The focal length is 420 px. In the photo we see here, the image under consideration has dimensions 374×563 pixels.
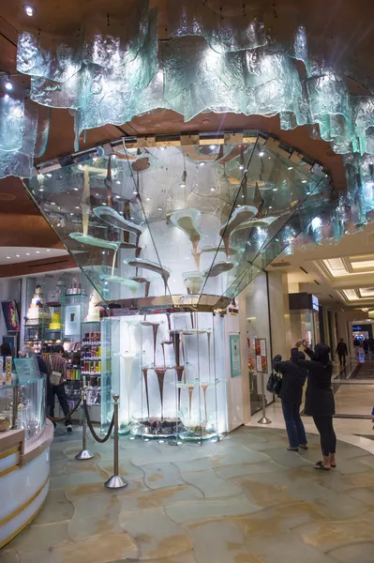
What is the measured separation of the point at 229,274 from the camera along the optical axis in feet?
21.1

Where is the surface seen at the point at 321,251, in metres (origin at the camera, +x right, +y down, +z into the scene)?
(2.99, -0.66, 9.24)

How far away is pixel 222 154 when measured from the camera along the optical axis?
4250 millimetres

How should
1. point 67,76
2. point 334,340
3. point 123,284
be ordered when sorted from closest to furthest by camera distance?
1. point 67,76
2. point 123,284
3. point 334,340

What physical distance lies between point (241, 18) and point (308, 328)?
40.9 ft

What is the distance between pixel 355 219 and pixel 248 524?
3.78 m

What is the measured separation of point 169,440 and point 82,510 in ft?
9.70

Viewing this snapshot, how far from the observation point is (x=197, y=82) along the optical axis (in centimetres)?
272

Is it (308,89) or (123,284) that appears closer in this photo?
(308,89)

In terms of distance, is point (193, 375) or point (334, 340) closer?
point (193, 375)

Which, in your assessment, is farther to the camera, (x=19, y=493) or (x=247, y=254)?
(x=247, y=254)

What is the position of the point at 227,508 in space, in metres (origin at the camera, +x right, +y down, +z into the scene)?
(0.38, 2.13, 3.92)

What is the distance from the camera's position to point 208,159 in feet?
14.5

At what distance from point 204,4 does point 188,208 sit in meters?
3.02

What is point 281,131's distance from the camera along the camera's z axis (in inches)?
151

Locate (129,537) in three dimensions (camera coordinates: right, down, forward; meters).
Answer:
(-0.46, 2.07, 3.37)

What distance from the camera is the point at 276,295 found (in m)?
11.3

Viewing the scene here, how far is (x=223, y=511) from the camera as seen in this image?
3.83 m

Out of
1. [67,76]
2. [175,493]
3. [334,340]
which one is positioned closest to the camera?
[67,76]

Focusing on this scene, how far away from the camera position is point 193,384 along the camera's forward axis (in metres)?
6.82

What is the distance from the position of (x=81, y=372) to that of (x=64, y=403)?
97cm

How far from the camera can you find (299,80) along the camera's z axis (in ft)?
9.40

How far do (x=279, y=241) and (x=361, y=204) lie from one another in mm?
1694
